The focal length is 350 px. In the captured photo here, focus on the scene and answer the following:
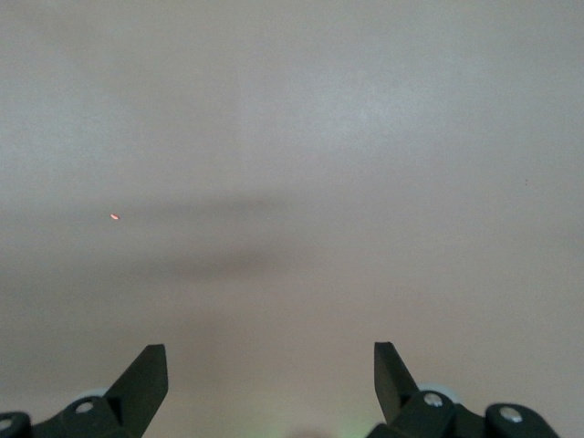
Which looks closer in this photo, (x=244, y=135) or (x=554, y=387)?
(x=244, y=135)

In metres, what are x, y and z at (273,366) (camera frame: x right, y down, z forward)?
(-0.040, 0.276, 0.665)

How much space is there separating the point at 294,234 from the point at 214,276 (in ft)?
0.532

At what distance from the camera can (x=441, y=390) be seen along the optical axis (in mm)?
665

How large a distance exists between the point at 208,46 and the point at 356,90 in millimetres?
243

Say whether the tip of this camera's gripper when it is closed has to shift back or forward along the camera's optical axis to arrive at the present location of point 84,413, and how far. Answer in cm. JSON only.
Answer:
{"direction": "back", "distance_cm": 6.4}

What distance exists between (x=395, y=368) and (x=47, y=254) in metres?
0.699

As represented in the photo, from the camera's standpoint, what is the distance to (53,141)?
590mm

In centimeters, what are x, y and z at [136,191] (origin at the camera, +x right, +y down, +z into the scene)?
(-27.1, -5.0, 60.4)

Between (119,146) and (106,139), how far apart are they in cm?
2.5

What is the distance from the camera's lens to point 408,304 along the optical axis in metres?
0.631

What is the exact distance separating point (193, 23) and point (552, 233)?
68.3 centimetres

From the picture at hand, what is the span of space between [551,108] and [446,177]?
7.52 inches

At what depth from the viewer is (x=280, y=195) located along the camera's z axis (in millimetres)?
597

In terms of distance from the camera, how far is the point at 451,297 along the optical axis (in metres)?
0.626

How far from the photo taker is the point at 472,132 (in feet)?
1.858

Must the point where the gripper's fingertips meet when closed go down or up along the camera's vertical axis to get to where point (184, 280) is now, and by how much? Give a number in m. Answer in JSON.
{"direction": "down", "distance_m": 0.049}

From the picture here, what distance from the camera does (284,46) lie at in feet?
1.798

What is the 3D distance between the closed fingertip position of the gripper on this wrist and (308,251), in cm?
45.4

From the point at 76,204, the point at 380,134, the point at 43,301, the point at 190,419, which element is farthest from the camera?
the point at 190,419

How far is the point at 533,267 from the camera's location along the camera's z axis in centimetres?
61.0

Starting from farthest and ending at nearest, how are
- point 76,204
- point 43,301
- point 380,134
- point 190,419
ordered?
point 190,419 → point 43,301 → point 76,204 → point 380,134

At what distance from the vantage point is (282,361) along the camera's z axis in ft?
2.174

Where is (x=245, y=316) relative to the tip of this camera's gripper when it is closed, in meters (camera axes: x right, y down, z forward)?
(-0.078, 0.115, 0.482)

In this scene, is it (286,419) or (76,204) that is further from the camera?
(286,419)

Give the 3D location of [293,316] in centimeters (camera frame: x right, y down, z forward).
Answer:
(-0.2, 17.4, 64.3)

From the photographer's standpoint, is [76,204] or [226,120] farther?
[76,204]
